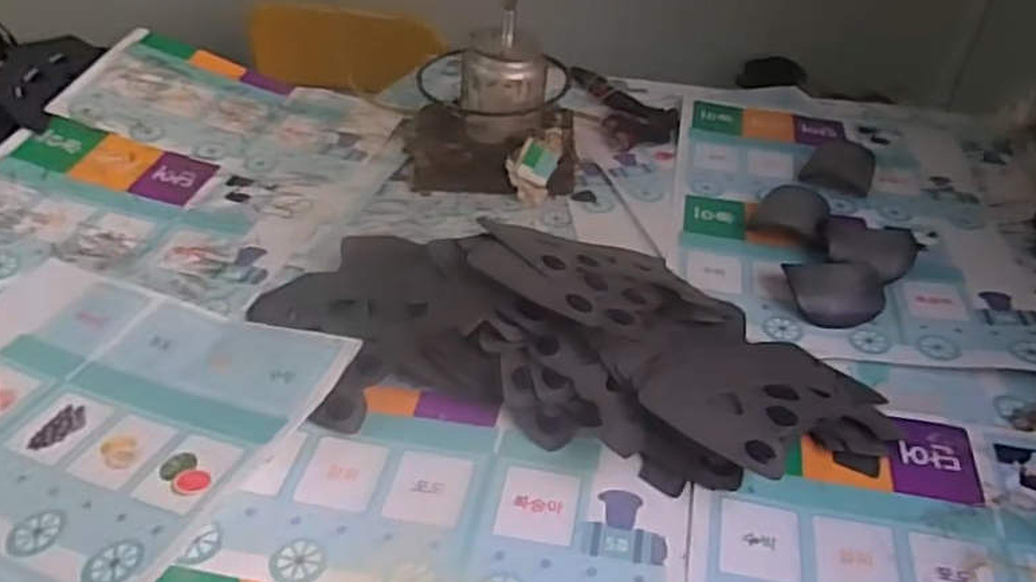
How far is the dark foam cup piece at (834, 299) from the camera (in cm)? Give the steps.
Edges: (789, 295), (886, 295)
Actual span ≈ 9.9 cm
Span in the image = 886 - 789 = 97 px
Focal length ≈ 810 px
Distance from the camera = focal length × actual span / span in the image = 810 × 9.9 / 97 = 82.7 cm
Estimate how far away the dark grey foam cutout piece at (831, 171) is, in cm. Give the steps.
Edges: (800, 166), (872, 185)
Actual span ≈ 9.5 cm
Span in the image = √((872 - 800)² + (185 - 166)²) = 74 px
Distance from the camera = focal length × actual span / span in the image = 810 × 9.5 / 74 = 104.0 cm
